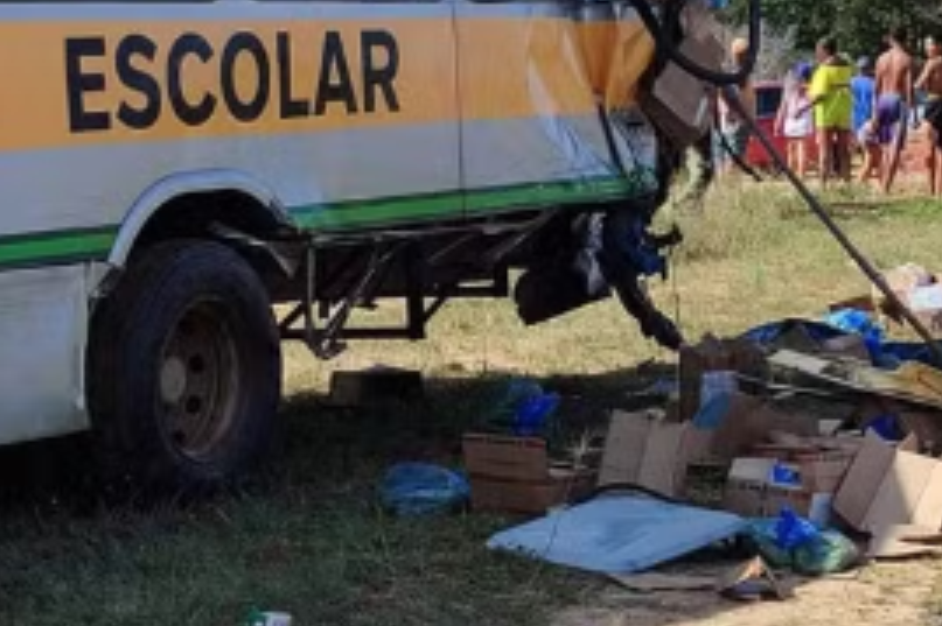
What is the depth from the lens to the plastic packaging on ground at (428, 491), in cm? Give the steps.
Opposite edges: (378, 487), (468, 487)
True size parallel to the image plane ≈ 33.2 cm
Size in the image = 468 - 378 = 90 px
Focal length ≈ 2470 px
Distance from the camera = focal length × true size / size in the image = 2470 × 33.2 / 90 = 911.2 cm
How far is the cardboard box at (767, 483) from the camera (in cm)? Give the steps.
Opposite edges: (724, 494), (811, 494)
True size parallel to the image plane ≈ 31.5 cm
Size in the image = 811 - 724 = 87 px
Distance from the camera = focal length × true size / size in the image = 2470 × 31.5 / 87 = 894.3 cm
